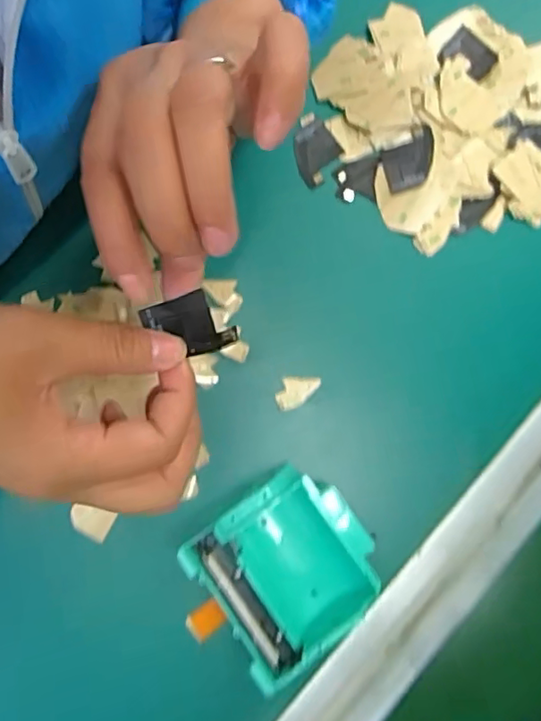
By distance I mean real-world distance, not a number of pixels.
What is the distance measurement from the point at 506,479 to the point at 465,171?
17.6 cm

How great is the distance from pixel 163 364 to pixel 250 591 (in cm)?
12.5

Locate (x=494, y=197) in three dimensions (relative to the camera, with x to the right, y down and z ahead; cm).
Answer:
(12.8, -9.7, 35.8)

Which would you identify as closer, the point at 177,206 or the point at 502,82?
the point at 177,206

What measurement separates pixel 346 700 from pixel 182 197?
0.861 feet

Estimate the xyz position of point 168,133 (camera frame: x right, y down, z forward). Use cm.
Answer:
(-3.2, -7.1, 17.6)

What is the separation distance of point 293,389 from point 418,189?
138 mm

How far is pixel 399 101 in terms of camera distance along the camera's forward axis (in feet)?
1.166

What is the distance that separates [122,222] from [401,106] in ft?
0.760

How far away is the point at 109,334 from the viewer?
0.214m

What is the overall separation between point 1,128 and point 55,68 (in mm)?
33

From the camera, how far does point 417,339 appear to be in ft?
1.503

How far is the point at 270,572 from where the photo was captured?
0.979 ft

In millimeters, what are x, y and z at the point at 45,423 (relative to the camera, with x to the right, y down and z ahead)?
(-79, 22, 197)

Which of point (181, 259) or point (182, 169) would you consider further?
point (181, 259)

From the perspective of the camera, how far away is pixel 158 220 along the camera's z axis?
18.5 cm

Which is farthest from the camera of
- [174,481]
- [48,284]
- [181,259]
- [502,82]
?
[502,82]

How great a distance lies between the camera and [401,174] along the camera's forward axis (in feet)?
1.153

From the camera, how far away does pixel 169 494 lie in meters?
0.235

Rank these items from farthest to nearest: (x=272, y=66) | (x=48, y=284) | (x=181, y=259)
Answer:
(x=48, y=284), (x=181, y=259), (x=272, y=66)

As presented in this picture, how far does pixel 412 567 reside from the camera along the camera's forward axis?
0.329 m

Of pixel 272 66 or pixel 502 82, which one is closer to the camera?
pixel 272 66

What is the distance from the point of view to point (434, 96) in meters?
0.353
